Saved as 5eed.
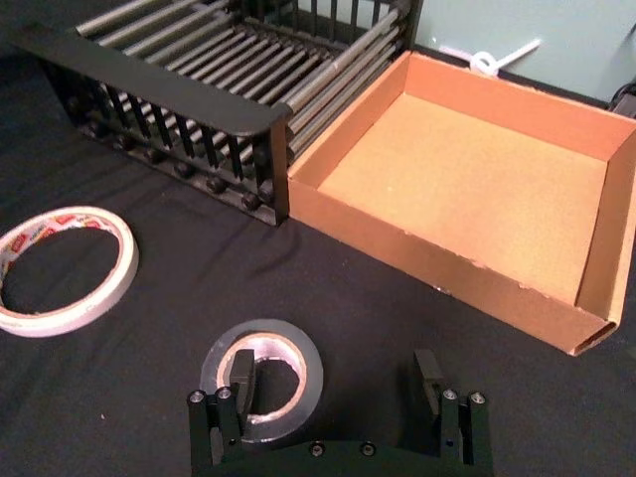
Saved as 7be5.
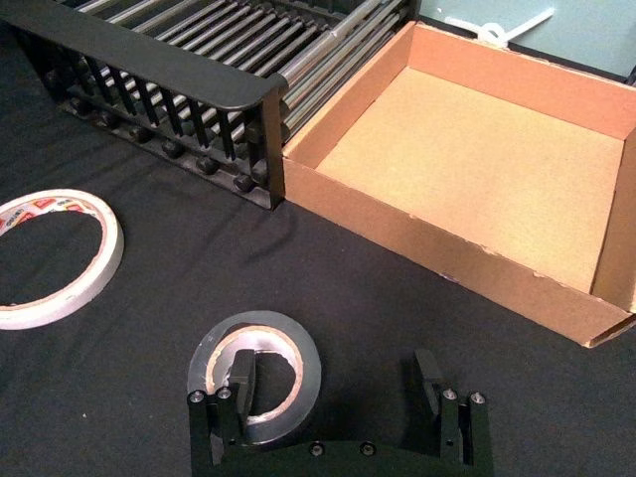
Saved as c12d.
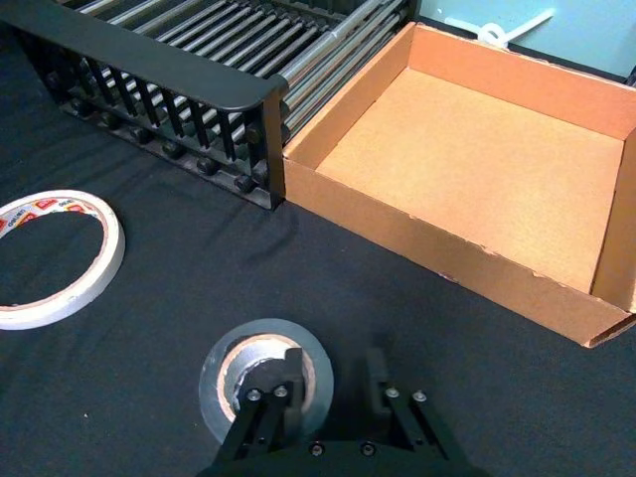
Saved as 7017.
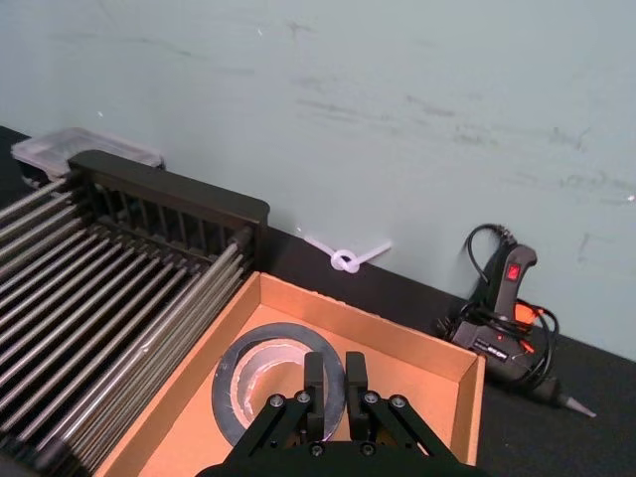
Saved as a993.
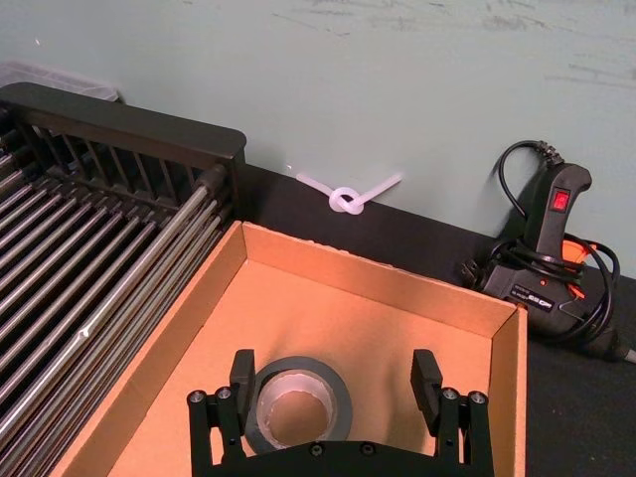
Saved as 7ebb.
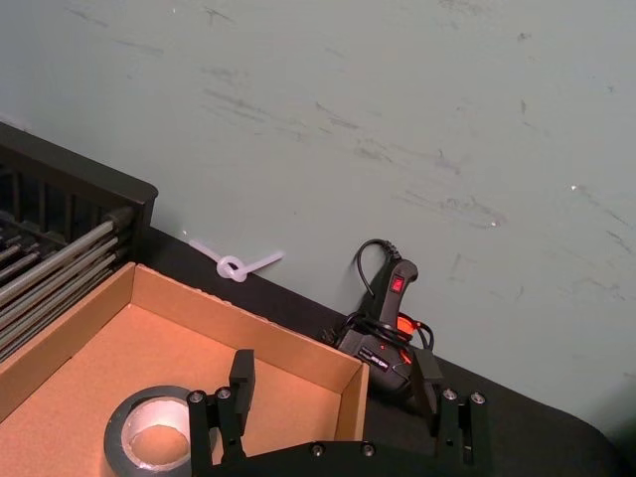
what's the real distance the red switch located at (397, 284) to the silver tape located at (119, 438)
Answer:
22.5 centimetres.
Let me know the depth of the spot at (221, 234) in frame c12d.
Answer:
24.7 centimetres.
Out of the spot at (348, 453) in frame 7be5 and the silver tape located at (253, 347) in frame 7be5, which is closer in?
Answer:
The spot at (348, 453) in frame 7be5.
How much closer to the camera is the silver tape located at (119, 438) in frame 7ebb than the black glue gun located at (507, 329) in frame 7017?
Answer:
10.4 centimetres.
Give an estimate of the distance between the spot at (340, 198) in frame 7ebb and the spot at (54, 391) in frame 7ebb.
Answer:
25.0 centimetres.
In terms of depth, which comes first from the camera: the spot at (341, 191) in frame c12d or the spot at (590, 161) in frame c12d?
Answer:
The spot at (341, 191) in frame c12d.
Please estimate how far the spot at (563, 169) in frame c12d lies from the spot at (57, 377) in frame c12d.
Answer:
34.6 centimetres.
